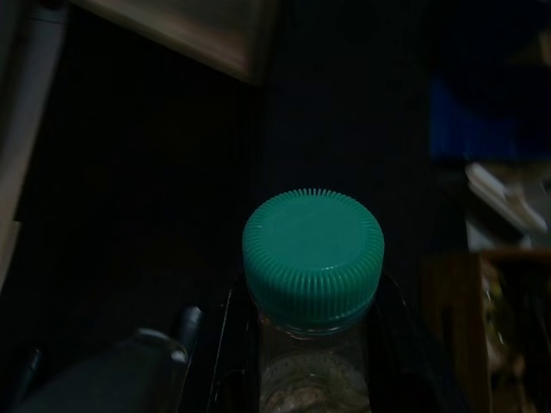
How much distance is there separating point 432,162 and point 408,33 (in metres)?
0.318

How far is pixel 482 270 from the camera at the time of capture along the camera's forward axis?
481 millimetres

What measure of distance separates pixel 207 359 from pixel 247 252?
0.85 inches

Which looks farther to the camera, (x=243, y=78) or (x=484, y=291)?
(x=243, y=78)

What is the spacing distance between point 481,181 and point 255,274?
2.310 ft

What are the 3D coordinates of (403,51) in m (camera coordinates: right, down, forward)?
(0.286, -0.342, 0.771)

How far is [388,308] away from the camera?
0.251 ft

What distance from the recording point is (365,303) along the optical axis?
0.069 m

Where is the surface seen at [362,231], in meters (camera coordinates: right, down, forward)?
(0.018, 0.005, 0.070)

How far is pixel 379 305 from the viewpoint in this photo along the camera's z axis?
0.077m

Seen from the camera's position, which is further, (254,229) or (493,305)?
(493,305)

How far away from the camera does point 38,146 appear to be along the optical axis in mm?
616

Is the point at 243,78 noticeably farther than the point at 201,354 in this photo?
Yes

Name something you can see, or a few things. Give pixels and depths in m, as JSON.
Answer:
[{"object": "green ribbed cap", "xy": [312, 254], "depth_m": 0.066}]

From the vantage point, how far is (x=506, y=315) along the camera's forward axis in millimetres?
522

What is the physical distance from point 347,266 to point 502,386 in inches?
23.35

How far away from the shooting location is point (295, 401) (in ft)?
0.298

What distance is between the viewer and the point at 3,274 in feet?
1.853
